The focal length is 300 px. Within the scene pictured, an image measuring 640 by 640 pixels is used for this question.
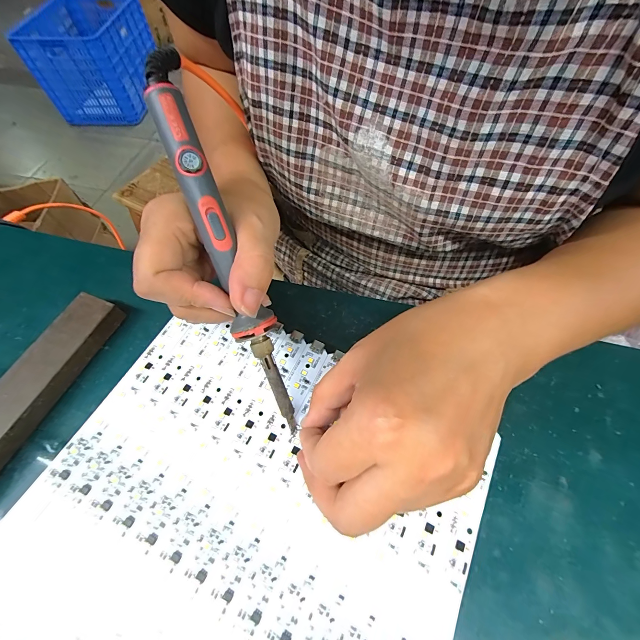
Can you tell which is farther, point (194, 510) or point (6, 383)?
point (6, 383)

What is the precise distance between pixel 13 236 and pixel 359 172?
13.39 inches

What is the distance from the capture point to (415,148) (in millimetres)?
173

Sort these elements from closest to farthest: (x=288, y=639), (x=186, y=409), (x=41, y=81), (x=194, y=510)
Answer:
(x=288, y=639), (x=194, y=510), (x=186, y=409), (x=41, y=81)

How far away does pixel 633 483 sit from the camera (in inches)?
7.55

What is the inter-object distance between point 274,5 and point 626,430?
33.9cm

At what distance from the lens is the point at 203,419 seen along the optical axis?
203mm

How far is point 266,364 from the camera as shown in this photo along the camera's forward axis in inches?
7.26

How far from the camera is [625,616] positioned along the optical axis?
16.3 centimetres

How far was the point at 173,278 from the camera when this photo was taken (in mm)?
156

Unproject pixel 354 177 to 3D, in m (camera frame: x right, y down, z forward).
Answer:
(0.024, -0.098, 0.206)

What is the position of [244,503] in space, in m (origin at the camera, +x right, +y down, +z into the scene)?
(-0.044, 0.107, 0.181)

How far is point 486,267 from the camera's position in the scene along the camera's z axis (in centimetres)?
25.6

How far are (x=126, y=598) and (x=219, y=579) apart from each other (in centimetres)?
4.8

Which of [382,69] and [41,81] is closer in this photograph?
[382,69]

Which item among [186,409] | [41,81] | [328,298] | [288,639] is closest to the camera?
[288,639]

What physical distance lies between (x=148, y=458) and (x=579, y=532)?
0.261 m

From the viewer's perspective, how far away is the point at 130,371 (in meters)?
0.218

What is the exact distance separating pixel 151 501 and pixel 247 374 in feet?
0.297

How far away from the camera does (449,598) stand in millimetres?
160

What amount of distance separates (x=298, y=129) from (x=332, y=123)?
0.027m

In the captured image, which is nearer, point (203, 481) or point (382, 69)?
point (382, 69)

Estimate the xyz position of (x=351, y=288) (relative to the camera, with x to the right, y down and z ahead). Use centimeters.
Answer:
(3.0, -3.1, 29.2)
